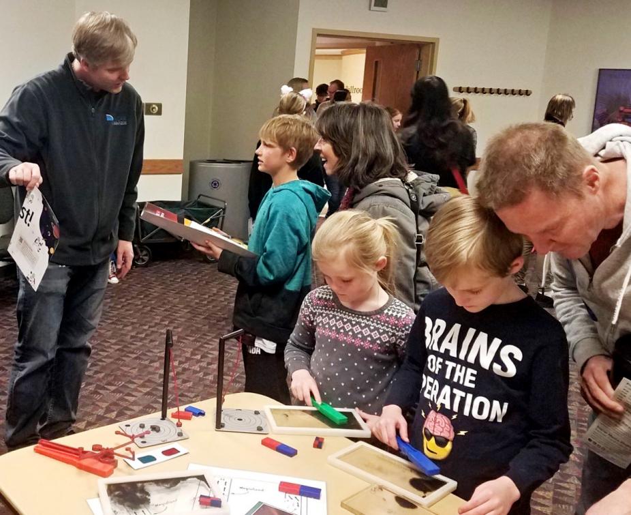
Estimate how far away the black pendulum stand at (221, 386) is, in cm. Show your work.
Edge pixels: (236, 330), (216, 429)
Actual span ≈ 22.1 cm
Apparent span = √((236 − 216)² + (429 − 330)²) = 101 px
Focal length ≈ 680 px
Depth = focal length × actual span / apparent span = 680 × 22.1 / 101 = 148.8 cm
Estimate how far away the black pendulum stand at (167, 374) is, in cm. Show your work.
Edge pixels: (170, 329), (162, 419)
Actual span ≈ 19.8 cm
Apparent span = √((170 − 162)² + (419 − 329)²) = 90 px
Depth = focal length × actual span / apparent span = 680 × 19.8 / 90 = 149.6 cm
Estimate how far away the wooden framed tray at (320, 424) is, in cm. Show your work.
Edge pixels: (267, 419), (367, 425)
Actual span ≈ 22.5 cm
Apparent span = √((367 − 267)² + (425 − 419)²) = 100 px
Depth = focal length × actual span / apparent span = 680 × 22.5 / 100 = 153.0 cm
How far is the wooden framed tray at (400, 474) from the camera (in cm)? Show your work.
Edge pixels: (340, 450), (444, 497)
Actual span ≈ 22.4 cm
Apparent span = √((444 − 340)² + (497 − 450)²) = 114 px
Depth = focal length × actual span / apparent span = 680 × 22.4 / 114 = 133.6 cm
